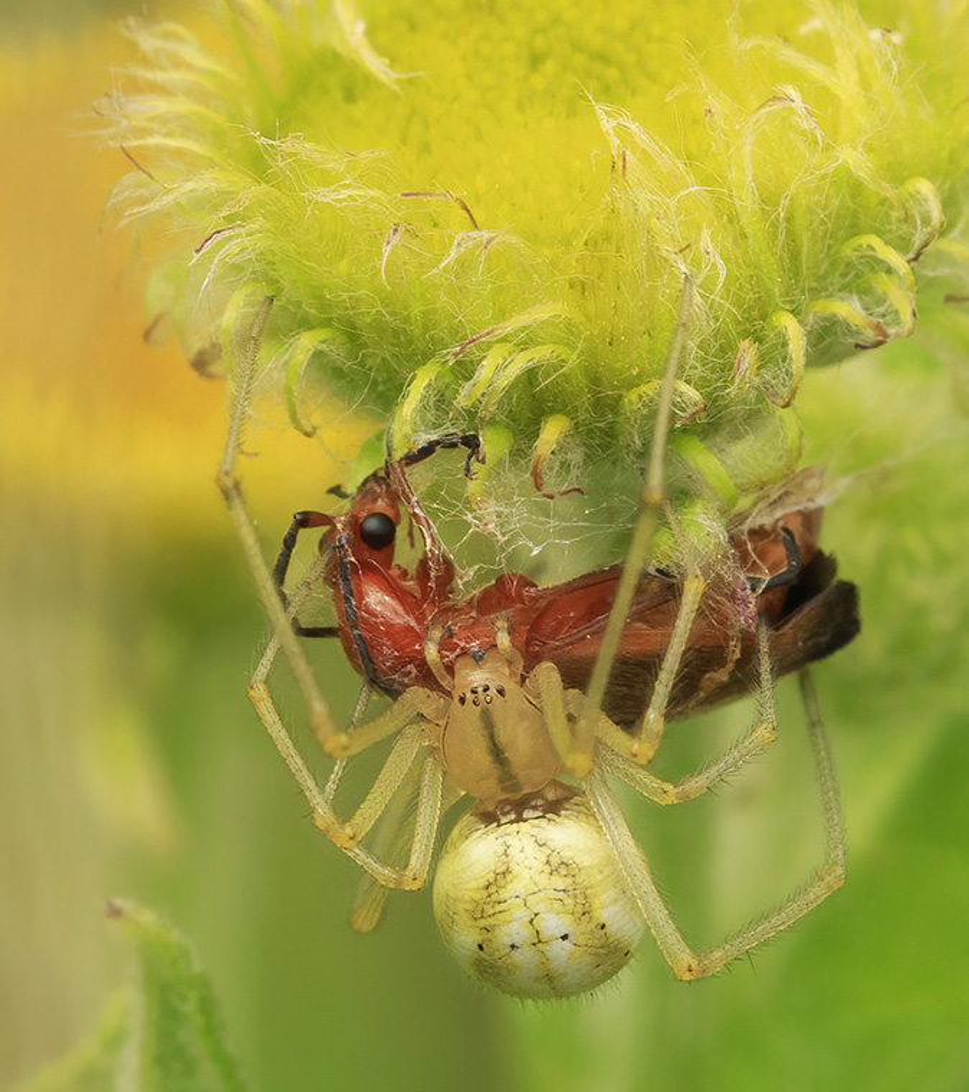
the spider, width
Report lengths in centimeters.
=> 1.0 centimeters
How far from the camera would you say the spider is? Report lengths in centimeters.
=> 3.7 centimeters
